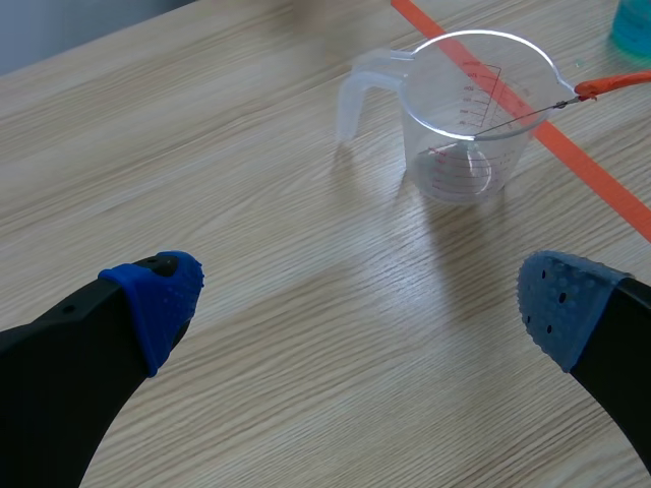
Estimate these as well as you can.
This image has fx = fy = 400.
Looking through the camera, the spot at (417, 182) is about 0.29 metres away.
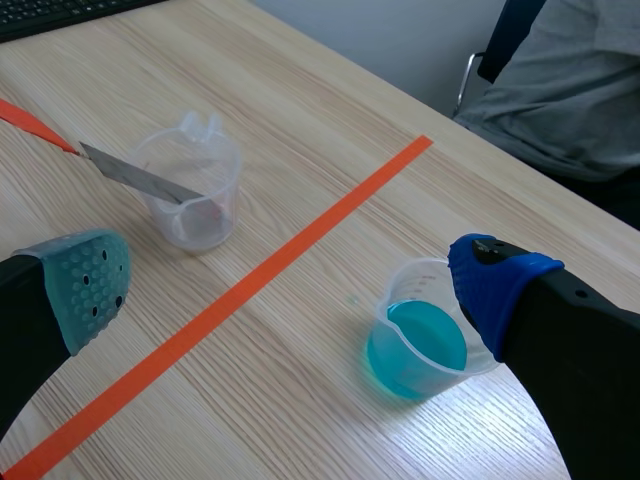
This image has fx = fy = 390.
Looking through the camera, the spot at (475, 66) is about 0.90 metres away.
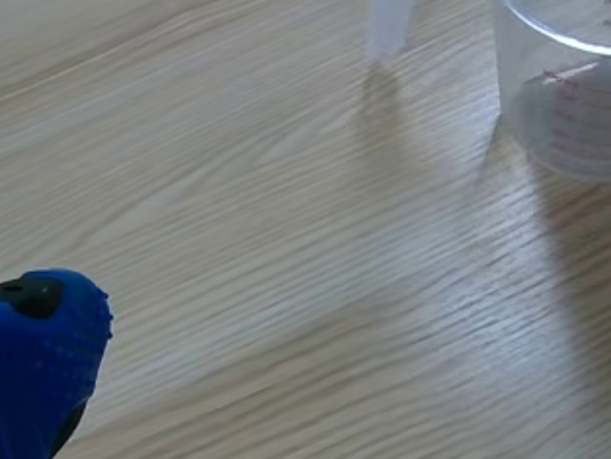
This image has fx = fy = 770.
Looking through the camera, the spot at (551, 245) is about 0.28 metres away.
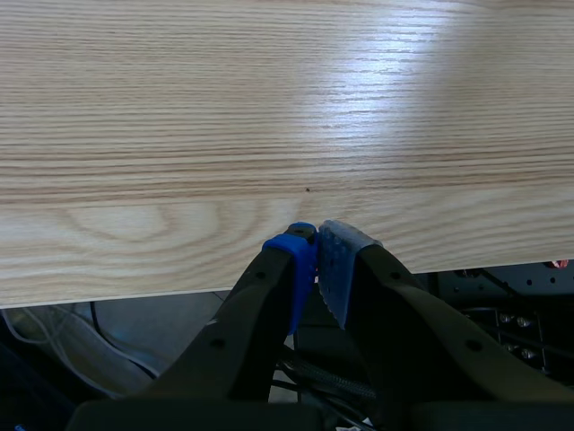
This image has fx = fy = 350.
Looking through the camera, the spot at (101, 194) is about 0.13 metres away.
